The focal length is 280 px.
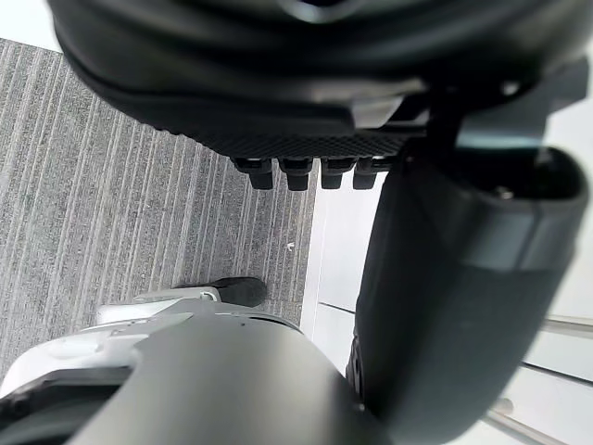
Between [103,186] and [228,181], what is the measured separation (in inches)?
9.75

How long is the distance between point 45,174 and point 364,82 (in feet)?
2.378

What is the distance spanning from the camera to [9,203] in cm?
51.5

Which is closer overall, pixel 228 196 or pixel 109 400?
pixel 109 400

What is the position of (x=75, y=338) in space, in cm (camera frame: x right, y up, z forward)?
(-9.6, -4.2, 11.3)

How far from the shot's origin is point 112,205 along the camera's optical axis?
1.859 ft

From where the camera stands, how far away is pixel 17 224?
51.6 centimetres

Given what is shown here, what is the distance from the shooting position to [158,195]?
594mm

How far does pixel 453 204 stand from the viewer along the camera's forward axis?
4.3 cm

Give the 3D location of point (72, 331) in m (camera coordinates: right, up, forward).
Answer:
(-0.454, -0.183, 0.527)

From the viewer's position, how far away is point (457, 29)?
0.130 ft

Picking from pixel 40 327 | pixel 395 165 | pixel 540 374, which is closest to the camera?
pixel 395 165

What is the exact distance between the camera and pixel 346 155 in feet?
0.261

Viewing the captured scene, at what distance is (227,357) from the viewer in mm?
79

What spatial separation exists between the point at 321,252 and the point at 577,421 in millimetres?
472

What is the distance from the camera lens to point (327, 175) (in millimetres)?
129

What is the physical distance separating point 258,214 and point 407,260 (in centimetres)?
62.4

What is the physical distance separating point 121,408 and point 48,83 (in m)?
0.773

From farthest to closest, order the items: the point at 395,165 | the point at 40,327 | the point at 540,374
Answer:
the point at 40,327
the point at 540,374
the point at 395,165

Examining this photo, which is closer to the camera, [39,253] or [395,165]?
[395,165]

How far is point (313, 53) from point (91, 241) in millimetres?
669

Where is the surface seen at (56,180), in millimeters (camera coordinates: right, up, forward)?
(-500, 110, 541)

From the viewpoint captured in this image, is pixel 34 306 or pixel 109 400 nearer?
pixel 109 400
